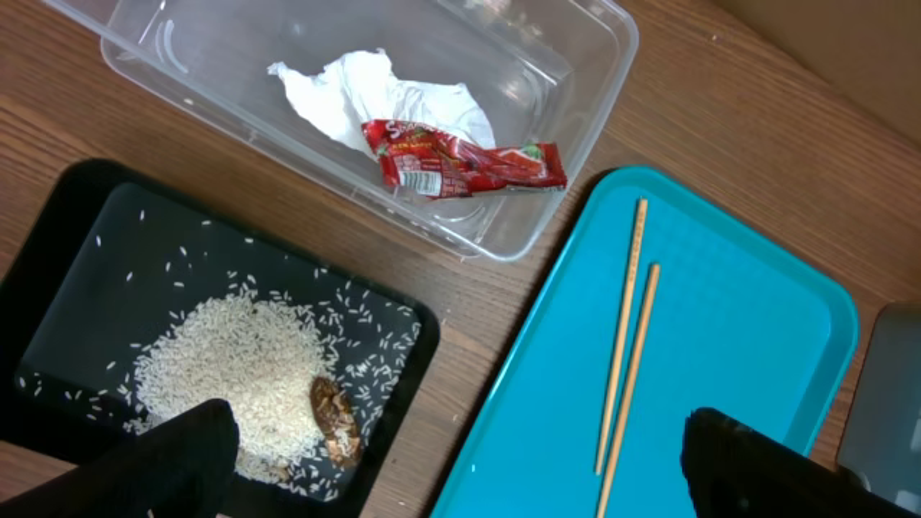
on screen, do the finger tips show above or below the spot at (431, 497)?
above
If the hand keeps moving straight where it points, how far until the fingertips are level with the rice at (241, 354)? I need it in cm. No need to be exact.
~21 centimeters
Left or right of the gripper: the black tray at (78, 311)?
left
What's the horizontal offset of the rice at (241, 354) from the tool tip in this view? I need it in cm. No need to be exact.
left 16 centimeters
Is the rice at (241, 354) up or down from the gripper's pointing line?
down
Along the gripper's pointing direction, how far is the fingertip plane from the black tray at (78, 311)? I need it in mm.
~206 millimeters
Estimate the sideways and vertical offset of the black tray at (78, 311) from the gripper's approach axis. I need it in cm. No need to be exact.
left 27 centimeters, down 10 centimeters
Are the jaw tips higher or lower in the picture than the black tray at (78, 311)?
lower
